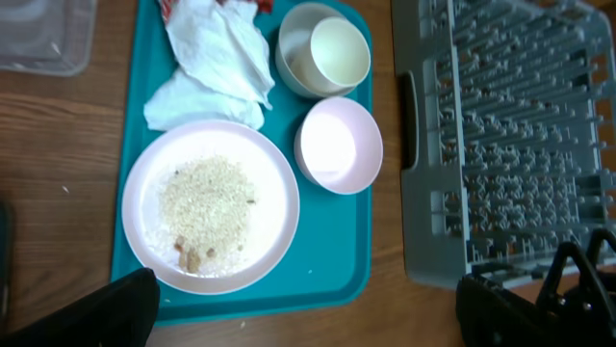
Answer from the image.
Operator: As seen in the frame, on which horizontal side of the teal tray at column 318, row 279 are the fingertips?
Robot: Left.
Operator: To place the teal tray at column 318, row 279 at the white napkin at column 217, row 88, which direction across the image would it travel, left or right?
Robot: Left.
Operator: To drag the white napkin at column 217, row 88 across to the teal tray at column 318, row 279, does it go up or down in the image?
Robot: Down.
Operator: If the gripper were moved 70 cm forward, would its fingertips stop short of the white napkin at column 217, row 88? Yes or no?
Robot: No.
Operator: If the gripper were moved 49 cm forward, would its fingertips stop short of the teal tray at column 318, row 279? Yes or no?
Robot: No.
